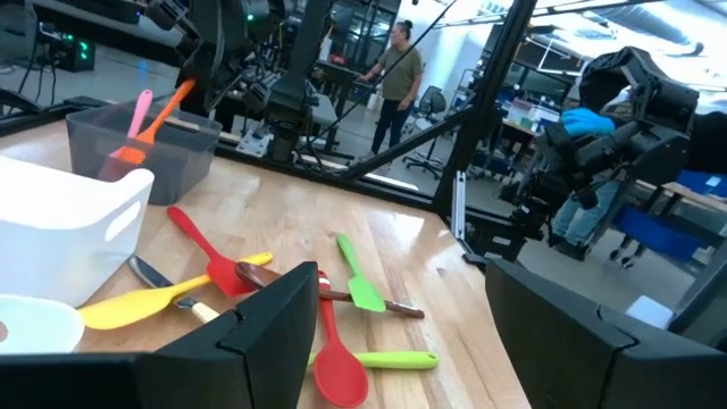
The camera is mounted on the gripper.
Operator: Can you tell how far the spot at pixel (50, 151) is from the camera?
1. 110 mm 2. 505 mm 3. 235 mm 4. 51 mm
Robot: 2
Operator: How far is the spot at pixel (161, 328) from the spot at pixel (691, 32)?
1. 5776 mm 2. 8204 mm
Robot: 1
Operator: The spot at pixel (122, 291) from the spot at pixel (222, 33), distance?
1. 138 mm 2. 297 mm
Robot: 2
